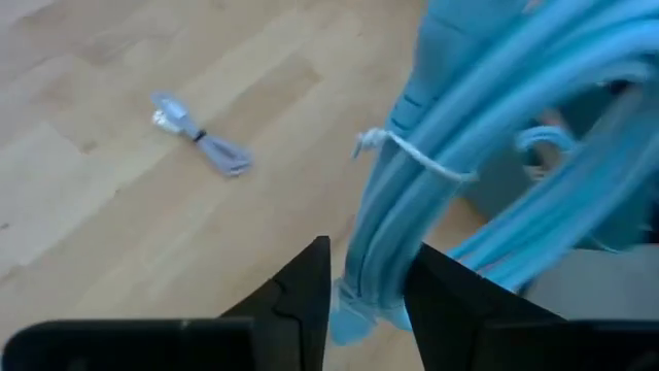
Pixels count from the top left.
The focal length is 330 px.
To hold on to the plug located at 198,138 with a single half-width crop, which side should I cut away, left or right?
A) left
B) right

B) right

If the image were flipped so that left becomes right, which side of the coil located at 370,253 would the plug located at 198,138 be on, right or left?
A) right
B) left

A) right

Suppose someone stood far beyond both objects, looking straight back toward the camera. Which would be nearer to them, the plug located at 198,138 or the coil located at 370,253?
A) the coil
B) the plug

B) the plug

